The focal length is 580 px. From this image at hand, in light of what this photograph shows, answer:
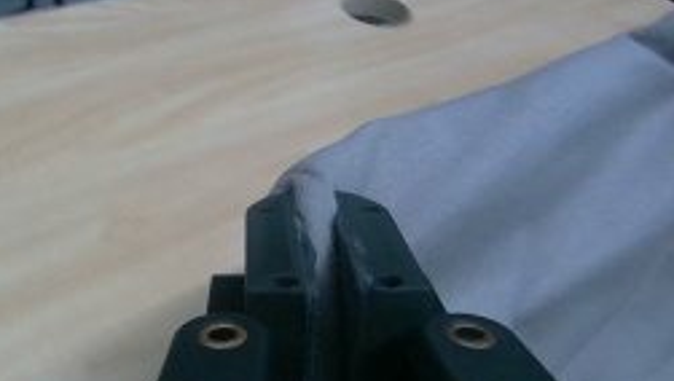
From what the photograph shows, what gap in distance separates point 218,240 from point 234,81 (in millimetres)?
121

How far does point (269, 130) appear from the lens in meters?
0.310

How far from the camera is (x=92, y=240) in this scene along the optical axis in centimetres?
23.6

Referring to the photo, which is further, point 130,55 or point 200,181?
point 130,55

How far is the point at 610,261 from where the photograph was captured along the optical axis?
0.198 meters

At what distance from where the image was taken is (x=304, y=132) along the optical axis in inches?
12.38

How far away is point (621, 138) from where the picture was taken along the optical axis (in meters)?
0.199

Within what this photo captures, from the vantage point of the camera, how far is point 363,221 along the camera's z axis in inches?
3.77

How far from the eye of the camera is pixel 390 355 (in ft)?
0.254

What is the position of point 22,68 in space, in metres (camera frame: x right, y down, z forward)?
(-0.176, -0.069, 0.311)

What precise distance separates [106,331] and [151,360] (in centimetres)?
2.2

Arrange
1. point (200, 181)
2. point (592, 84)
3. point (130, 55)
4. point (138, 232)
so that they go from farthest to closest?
point (130, 55) > point (200, 181) > point (138, 232) > point (592, 84)

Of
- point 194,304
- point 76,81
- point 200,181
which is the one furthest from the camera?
point 76,81

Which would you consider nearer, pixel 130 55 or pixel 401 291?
pixel 401 291

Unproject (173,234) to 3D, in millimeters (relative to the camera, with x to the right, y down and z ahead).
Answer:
(-71, 19, 246)

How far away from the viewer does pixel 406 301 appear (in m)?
0.076

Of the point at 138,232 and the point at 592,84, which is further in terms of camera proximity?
the point at 138,232

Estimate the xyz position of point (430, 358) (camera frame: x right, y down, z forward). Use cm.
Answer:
(1.1, 2.0, 6.9)

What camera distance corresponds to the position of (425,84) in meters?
0.371

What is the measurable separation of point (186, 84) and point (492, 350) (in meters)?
0.288

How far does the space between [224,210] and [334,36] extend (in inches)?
7.05

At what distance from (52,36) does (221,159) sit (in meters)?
0.148

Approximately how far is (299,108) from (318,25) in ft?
0.319
